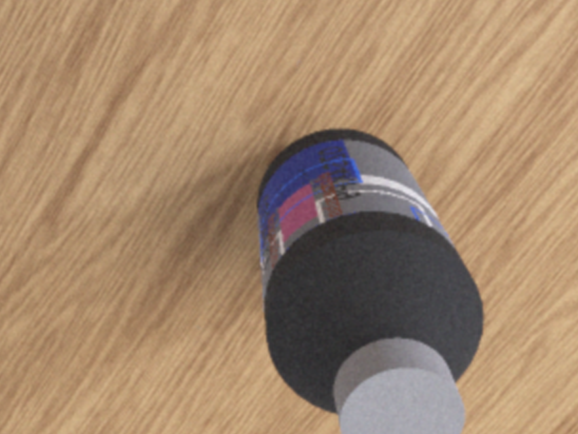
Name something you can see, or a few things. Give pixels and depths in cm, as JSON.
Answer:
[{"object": "bottle", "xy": [366, 297], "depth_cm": 21.2}]

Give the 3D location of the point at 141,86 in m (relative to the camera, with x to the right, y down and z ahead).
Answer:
(-0.055, -0.049, 0.298)

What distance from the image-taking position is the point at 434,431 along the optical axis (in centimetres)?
19.8

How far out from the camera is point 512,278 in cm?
34.0

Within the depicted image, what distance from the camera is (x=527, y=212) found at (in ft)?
1.08

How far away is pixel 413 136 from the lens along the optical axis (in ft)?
1.03

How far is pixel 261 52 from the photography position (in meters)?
0.30

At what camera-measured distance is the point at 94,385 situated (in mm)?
349

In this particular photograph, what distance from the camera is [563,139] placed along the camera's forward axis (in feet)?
1.04

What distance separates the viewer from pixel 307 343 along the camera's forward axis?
218mm
